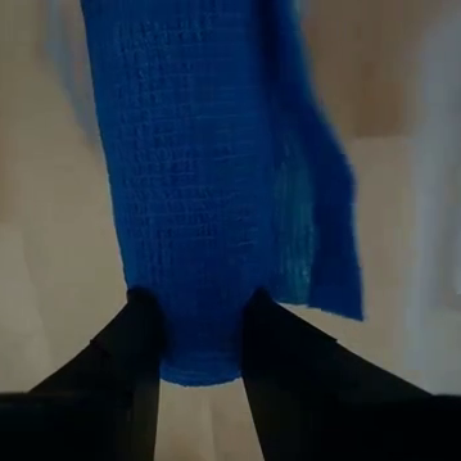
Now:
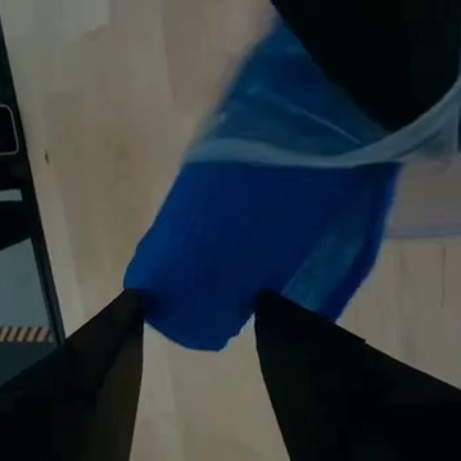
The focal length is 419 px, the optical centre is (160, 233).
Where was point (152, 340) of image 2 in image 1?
[11, 254]
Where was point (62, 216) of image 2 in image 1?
out of view
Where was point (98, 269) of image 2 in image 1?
out of view
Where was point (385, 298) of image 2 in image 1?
hidden
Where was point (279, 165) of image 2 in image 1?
moved
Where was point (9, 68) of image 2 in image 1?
out of view
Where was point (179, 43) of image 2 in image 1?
out of view
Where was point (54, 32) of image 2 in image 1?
out of view
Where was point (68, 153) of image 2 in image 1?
out of view
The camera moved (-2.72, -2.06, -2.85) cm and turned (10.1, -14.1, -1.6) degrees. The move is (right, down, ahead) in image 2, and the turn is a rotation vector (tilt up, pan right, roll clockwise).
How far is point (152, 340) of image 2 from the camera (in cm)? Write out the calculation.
In image 1: (11, 254)
Lens distortion: small
With the camera's turn undone = (11, 254) rotated by (-10.1, 14.1, 1.6) degrees = (116, 324)
Shift in x = 116 - 152 = -36 px
Pixels from centre = 116 - 160 = -44 px
Depth = (focal length * move right - pixels from centre * move ahead) / shift = (419 * (-2.72) - (-44) * (-2.85)) / (-36) = (-1139.68 - 125.4) / (-36) = -1265.08 / (-36) = 35.1 cm
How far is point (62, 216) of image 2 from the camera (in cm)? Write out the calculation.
In image 1: out of view, so can't triangulate
Depth by eye: about 37.6 cm
